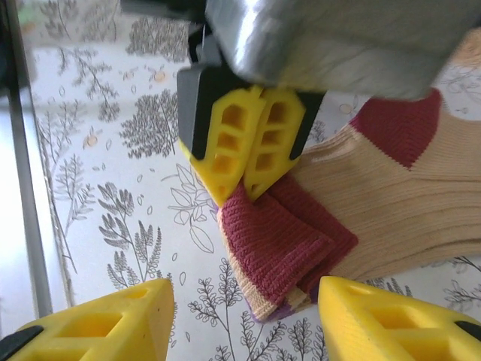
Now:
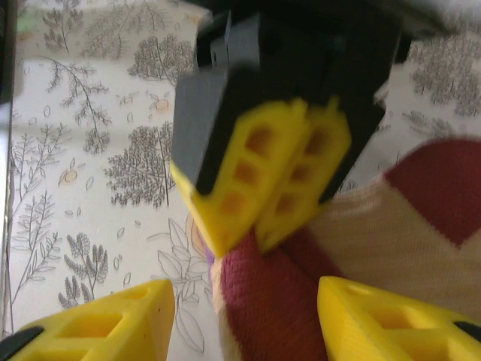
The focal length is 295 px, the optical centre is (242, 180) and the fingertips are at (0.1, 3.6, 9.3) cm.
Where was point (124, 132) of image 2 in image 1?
[130, 101]
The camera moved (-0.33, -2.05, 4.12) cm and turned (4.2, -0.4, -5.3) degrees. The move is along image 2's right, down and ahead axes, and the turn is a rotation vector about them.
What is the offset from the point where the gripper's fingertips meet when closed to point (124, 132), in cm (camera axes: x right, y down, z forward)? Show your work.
In image 1: (130, 101)
Lens distortion: small
With the camera's turn undone = (130, 101) rotated by (-4.2, 0.4, 5.3) degrees = (141, 114)
Disparity in y = 114 − 132 = -18 px
Pixels from centre = 114 − 180 = -66 px
Depth = (focal length × move down − pixels from centre × move ahead) / disparity = (295 × (-2.05) − (-66) × 4.12) / (-18) = (-604.75 − (-271.92)) / (-18) = -332.83 / (-18) = 18.5 cm
Right of the camera = (x − centre x) × depth / focal length = (124 − 242) × 18.5 / 295 = -7.4 cm
Down from the camera = (y − centre y) × depth / focal length = (132 − 180) × 18.5 / 295 = -3.0 cm
From the fingertips = (right, down, depth) − fingertips = (-7.4, -3.0, 18.5) − (0.1, 3.6, 9.3) = (-7.5, -6.6, 9.2) cm
Would closing now pinch that exact spot? no
